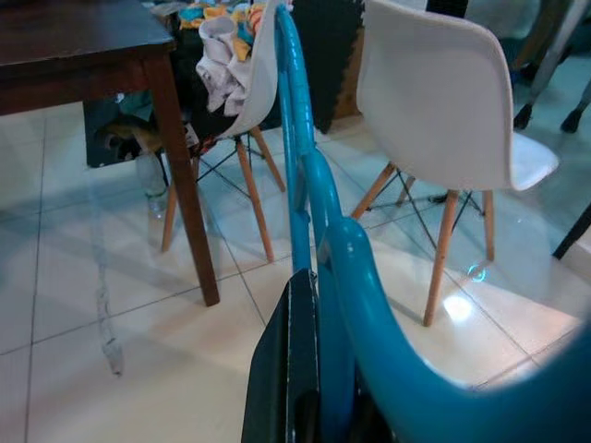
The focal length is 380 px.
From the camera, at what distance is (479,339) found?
1.003m

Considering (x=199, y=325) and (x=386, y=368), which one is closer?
(x=386, y=368)

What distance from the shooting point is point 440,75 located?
652 mm

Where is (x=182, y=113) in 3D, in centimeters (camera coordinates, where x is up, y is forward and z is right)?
(23.7, 82.7, -25.7)

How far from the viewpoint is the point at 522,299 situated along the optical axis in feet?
3.599

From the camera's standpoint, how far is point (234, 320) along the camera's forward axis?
1022mm

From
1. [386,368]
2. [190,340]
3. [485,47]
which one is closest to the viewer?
[386,368]

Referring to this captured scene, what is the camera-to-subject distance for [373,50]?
755mm

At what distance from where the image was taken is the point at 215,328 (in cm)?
100.4

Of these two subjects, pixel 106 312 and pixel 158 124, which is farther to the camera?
pixel 106 312

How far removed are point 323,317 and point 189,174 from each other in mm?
759

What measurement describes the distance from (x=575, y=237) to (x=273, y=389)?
4.415 feet

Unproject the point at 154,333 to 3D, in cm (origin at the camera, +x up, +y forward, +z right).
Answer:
(-29.5, 98.6, -38.0)

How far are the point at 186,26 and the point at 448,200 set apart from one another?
2.437 feet

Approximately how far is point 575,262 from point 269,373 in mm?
1373

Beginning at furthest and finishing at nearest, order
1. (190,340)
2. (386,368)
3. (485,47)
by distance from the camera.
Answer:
(190,340) → (485,47) → (386,368)

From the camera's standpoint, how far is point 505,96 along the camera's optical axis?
61.0cm

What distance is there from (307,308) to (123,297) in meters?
1.118

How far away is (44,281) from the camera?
109.1 cm

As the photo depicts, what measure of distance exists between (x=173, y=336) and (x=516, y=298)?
3.191ft

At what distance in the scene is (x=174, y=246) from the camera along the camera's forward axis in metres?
1.200

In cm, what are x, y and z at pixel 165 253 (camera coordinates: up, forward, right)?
(-10.2, 118.0, -41.9)

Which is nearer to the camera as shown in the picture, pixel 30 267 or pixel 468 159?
pixel 468 159
